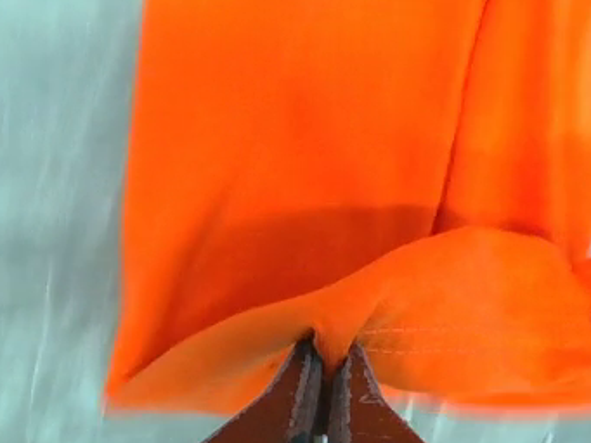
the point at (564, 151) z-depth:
26.6 centimetres.
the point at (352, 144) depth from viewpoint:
24.4 centimetres.
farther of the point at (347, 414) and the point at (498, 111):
The point at (498, 111).
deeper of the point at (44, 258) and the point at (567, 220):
The point at (567, 220).
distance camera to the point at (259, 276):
24.2 centimetres.
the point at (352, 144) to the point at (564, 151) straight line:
9.0 centimetres.
